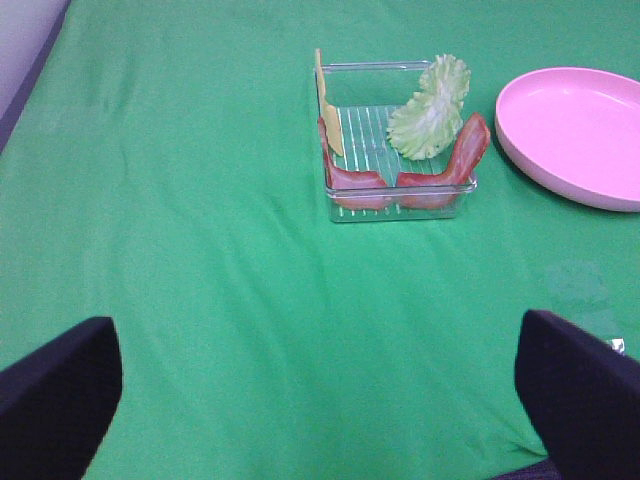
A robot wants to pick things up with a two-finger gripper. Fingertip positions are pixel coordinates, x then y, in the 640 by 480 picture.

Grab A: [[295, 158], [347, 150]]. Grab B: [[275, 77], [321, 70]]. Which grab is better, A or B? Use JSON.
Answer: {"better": "A", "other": "off_balance"}

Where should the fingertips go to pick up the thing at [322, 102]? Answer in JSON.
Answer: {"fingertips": [[307, 141], [335, 140]]}

